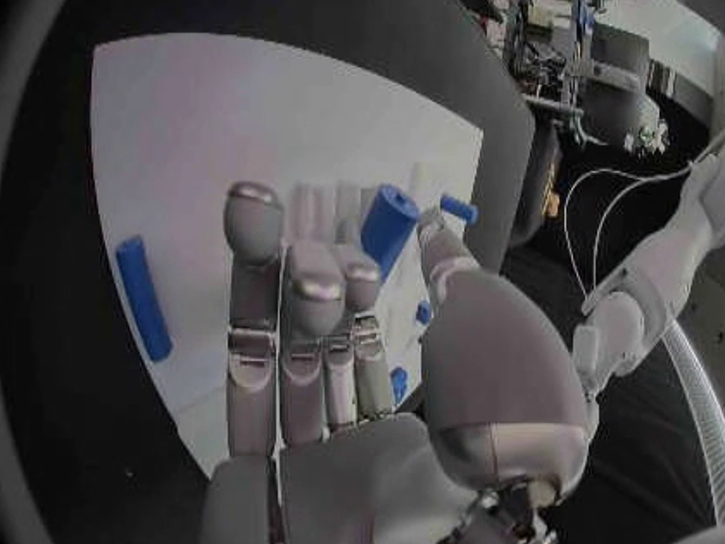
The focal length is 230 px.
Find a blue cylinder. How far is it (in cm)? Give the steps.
Position in the image: (392, 218)
Edges: (364, 221), (404, 241)
Apparent span = sqrt((404 - 364)**2 + (241 - 221)**2) = 45 px
Actual span ~ 3.1 cm
Distance = focal length * actual span / apparent span = 230 * 3.1 / 45 = 15.8 cm
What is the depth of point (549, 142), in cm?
119.9
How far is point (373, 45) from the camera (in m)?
0.13
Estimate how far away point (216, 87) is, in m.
0.07
